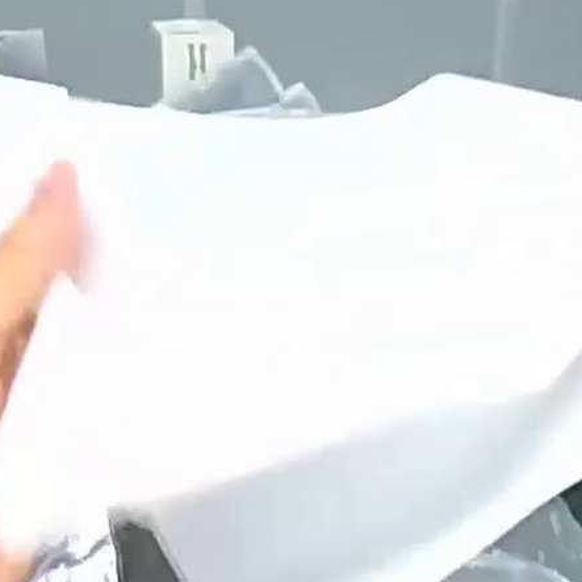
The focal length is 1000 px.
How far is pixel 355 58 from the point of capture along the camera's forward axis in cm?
265.0

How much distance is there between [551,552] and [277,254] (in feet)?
2.05

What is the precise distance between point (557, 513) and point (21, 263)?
71.5 centimetres

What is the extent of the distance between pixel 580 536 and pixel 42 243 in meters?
0.70

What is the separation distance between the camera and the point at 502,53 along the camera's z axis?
268.1 centimetres

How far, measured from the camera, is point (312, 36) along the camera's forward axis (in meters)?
2.62

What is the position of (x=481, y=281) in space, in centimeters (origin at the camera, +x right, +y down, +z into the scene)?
(5.0, -0.2, 26.9)

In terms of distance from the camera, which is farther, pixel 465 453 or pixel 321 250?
pixel 321 250

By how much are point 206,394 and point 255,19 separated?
8.010ft

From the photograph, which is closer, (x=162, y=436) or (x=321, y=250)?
(x=162, y=436)

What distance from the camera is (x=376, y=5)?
102.72 inches

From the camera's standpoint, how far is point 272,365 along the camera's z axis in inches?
10.17

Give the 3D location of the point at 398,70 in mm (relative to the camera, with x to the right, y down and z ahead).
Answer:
(278, -575, 2655)

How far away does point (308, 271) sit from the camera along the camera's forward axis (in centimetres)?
27.5

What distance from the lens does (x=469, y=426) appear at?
24.9 cm

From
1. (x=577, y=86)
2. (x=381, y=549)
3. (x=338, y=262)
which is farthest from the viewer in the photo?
(x=577, y=86)

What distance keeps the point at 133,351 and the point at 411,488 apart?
7.8 cm

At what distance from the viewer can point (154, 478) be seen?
0.823 feet

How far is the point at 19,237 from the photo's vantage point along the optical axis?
0.24 metres

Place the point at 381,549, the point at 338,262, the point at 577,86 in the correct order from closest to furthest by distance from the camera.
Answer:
1. the point at 381,549
2. the point at 338,262
3. the point at 577,86

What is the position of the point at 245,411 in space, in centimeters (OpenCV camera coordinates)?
(-1.2, 3.1, 25.5)

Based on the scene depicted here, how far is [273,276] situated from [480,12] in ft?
8.23
